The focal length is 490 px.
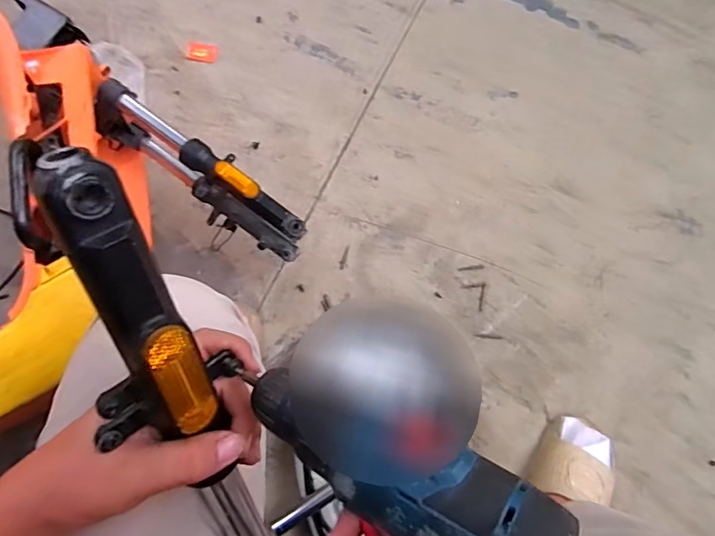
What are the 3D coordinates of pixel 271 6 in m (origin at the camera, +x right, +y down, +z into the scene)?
(-0.199, -0.609, 1.098)

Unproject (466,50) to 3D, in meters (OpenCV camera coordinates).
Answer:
(0.247, -0.494, 1.062)

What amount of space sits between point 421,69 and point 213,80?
0.46m

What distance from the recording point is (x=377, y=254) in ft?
3.04

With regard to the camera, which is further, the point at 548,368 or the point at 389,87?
the point at 389,87

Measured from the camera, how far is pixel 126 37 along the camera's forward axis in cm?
105.6

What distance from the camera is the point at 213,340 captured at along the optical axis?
324mm

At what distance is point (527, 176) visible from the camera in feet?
3.15

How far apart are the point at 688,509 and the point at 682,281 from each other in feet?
1.26

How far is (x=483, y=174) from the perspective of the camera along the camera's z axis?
0.96 metres

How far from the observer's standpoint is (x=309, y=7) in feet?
3.61

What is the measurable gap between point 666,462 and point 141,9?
4.550 ft

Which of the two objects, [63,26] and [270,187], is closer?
[63,26]

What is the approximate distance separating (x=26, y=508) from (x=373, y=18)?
109.6 centimetres

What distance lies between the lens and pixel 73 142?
2.094ft

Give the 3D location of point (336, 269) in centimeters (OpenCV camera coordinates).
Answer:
(-3.7, 0.0, 91.0)

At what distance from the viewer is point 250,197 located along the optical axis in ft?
2.29

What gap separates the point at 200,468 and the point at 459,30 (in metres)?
1.08

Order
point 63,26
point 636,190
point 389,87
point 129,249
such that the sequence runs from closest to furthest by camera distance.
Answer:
point 129,249 → point 63,26 → point 636,190 → point 389,87

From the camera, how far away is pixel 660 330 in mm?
864

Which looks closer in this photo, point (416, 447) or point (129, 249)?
point (129, 249)

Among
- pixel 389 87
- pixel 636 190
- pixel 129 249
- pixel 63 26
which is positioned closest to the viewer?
pixel 129 249

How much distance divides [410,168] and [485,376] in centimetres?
42.5
